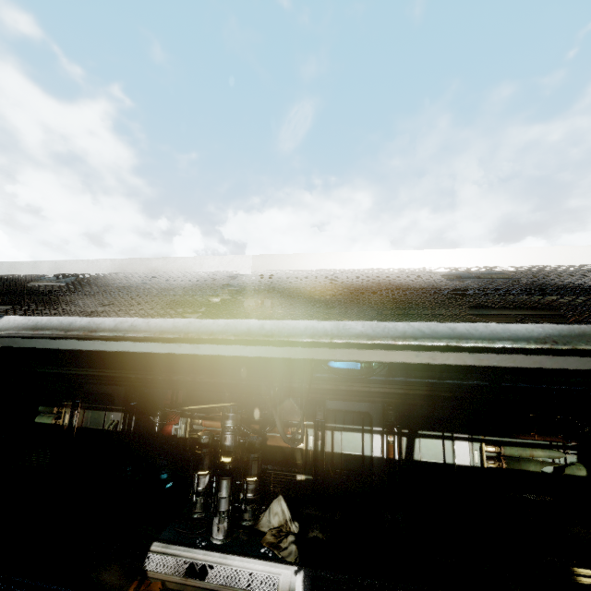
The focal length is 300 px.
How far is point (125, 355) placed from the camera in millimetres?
6883

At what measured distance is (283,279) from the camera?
2475mm

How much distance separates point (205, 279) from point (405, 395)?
5231 millimetres

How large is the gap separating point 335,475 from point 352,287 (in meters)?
6.62

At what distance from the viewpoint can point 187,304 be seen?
2.10 meters

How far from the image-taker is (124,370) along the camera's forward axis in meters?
7.20

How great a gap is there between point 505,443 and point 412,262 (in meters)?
6.50

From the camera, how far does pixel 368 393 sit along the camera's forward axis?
626cm

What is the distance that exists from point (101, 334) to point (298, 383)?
6067 millimetres

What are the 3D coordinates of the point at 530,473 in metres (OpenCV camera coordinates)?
(5.05, 3.82, 6.34)

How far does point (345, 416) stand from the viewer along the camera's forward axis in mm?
7297

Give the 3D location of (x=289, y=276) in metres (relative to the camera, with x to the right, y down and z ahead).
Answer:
(-0.05, -0.15, 2.37)

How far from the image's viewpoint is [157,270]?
9.91 feet

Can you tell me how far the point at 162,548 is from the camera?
222 inches

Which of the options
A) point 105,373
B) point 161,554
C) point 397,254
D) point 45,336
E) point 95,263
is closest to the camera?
point 45,336

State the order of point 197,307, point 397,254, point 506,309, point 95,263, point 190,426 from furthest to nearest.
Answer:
point 190,426, point 95,263, point 397,254, point 197,307, point 506,309

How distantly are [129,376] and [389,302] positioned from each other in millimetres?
7445

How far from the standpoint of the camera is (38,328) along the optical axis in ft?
2.40

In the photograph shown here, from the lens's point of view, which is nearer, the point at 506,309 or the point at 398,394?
the point at 506,309

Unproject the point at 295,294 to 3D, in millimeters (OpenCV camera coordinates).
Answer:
(-3, -10, 2211)

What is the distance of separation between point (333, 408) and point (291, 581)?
327 centimetres

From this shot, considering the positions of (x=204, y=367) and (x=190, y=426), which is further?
(x=190, y=426)
